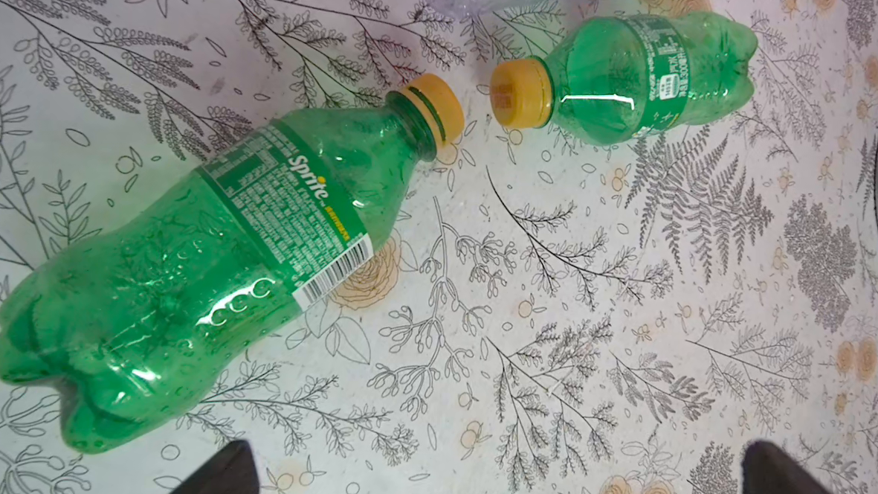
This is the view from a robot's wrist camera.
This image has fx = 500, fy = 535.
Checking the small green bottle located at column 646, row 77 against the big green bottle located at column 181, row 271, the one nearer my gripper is the big green bottle.
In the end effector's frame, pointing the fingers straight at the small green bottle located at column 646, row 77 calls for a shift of 7.1 cm right and 2.2 cm up.
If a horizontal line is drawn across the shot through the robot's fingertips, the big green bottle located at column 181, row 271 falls above it.
